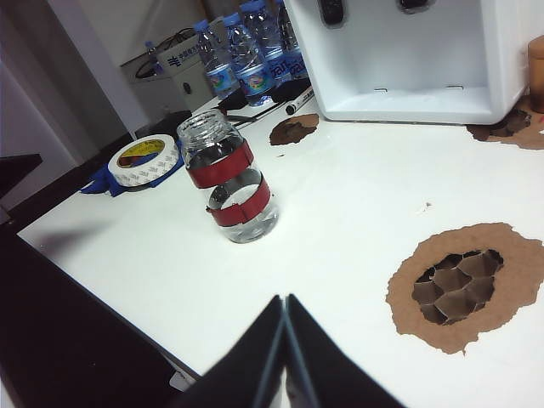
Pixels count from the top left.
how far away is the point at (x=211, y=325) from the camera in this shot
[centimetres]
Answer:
33.0
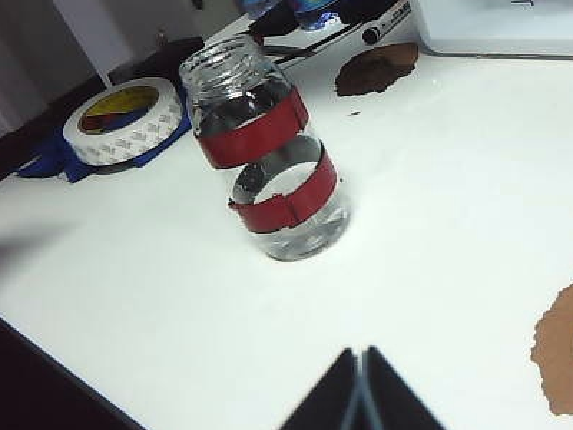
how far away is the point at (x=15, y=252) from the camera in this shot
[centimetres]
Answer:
61.2
